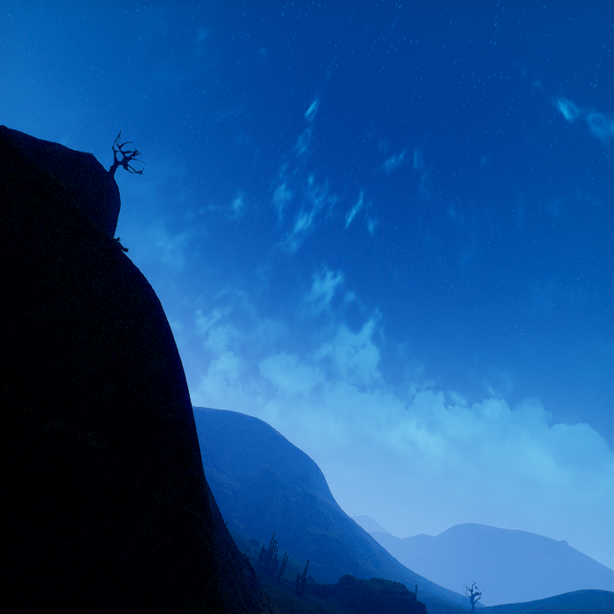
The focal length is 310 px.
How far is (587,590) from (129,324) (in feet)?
414

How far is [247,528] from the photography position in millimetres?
78812

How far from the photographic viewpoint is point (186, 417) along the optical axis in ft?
36.5

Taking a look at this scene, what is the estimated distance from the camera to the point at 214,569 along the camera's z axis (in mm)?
9227

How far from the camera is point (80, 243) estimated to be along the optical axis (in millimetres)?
11914

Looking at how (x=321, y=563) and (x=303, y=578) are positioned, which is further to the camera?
(x=321, y=563)

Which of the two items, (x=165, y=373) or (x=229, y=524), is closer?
(x=165, y=373)

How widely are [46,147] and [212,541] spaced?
70.9ft

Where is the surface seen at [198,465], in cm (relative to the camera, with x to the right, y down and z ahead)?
(-362, 529, 1022)

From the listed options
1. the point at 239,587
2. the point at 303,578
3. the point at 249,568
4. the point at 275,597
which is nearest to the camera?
the point at 239,587

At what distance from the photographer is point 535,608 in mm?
74875

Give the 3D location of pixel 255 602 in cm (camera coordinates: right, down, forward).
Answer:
(-340, 1960, 2033)

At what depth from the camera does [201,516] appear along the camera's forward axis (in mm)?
9125

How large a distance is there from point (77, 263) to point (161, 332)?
3.88 metres

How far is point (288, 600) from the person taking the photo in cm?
3431

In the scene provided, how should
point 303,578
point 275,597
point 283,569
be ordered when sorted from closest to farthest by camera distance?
1. point 275,597
2. point 303,578
3. point 283,569

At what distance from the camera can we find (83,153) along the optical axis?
19922 mm

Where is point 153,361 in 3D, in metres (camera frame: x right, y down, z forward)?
(-5.80, 2.04, 11.57)

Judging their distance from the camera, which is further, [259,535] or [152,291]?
[259,535]

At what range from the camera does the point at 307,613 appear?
30812mm

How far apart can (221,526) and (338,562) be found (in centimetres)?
7517

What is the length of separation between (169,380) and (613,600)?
123 metres

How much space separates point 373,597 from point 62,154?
63356mm
